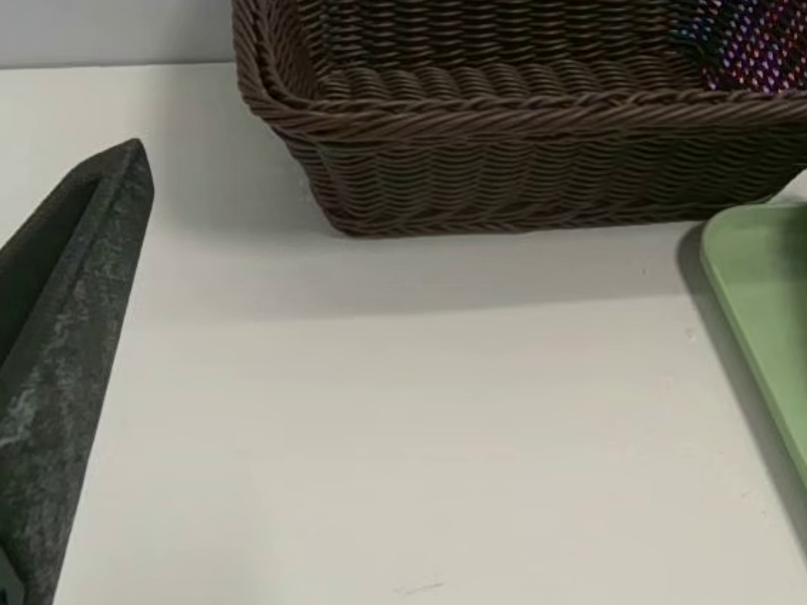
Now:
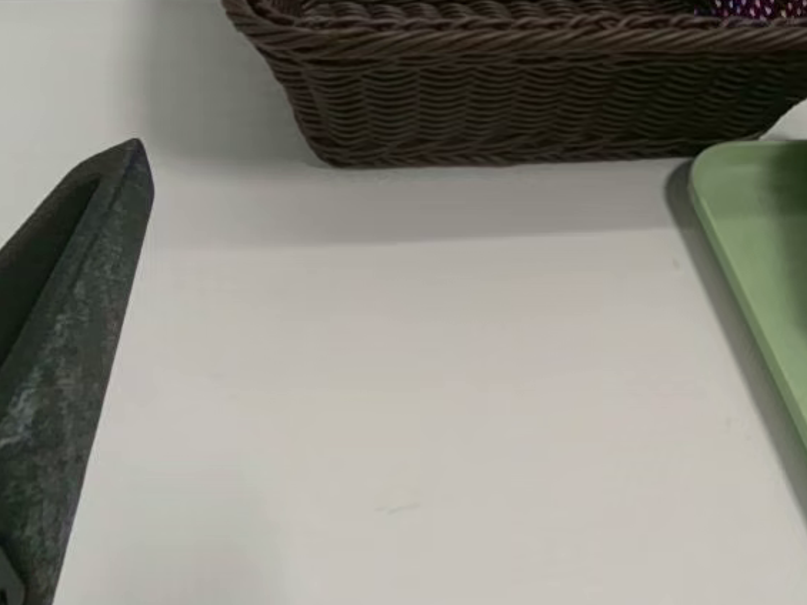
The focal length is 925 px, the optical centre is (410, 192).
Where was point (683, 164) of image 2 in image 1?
[695, 228]
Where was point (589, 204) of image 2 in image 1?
[601, 271]
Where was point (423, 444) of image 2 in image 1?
[440, 521]
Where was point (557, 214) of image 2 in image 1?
[570, 282]
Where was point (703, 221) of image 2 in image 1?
[714, 286]
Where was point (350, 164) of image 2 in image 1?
[366, 234]
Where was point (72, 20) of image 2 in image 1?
[91, 89]
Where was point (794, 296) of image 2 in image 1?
out of view
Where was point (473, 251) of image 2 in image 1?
[487, 321]
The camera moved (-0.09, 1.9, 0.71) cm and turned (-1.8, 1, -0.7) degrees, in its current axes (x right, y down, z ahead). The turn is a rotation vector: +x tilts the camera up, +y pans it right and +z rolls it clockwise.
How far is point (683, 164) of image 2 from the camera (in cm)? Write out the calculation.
Match in image 1: (695, 228)
Lens distortion: small
Corrected for the turn = (695, 228) rotated by (1.8, -1, 0.7) degrees = (677, 202)
Disparity in y = 202 - 164 = 38 px
Pixels from centre = 202 - 192 = 10 px
Depth = (focal length * move down - pixels from centre * move ahead) / disparity = (925 * 1.9 - 10 * 0.71) / 38 = (1757.5 - 7.1) / 38 = 1750.4 / 38 = 46.1 cm
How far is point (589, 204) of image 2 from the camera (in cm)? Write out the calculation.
Match in image 1: (601, 271)
Lens distortion: small
Corrected for the turn = (601, 271) rotated by (1.8, -1, 0.7) degrees = (583, 244)
Disparity in y = 244 - 204 = 40 px
Pixels from centre = 244 - 192 = 52 px
Depth = (focal length * move down - pixels from centre * move ahead) / disparity = (925 * 1.9 - 52 * 0.71) / 40 = (1757.5 - 36.92) / 40 = 1720.58 / 40 = 43.0 cm
